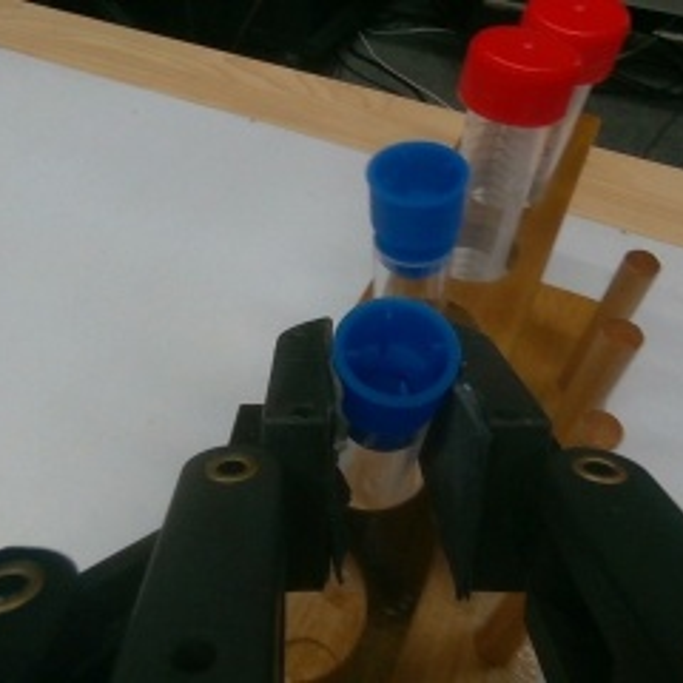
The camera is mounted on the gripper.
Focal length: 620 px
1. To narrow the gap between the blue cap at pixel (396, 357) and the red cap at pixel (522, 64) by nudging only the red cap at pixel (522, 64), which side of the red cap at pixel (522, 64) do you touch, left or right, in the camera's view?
right
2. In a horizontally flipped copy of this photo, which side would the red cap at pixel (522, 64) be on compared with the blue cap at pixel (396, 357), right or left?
left
